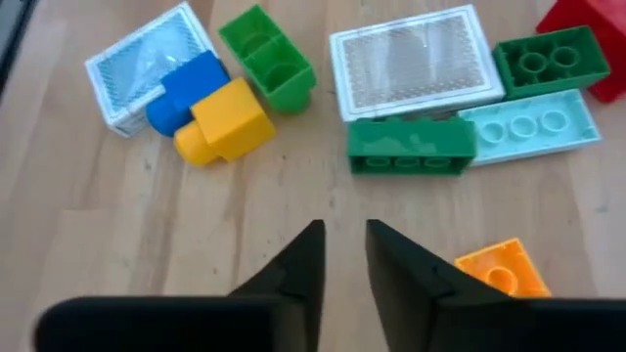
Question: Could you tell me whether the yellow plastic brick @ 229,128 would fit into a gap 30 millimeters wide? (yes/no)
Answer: no

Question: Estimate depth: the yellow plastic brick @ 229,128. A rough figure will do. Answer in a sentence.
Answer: It's 181 millimeters away.

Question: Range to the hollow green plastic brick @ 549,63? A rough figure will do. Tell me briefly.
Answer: Estimated at 171 millimeters.

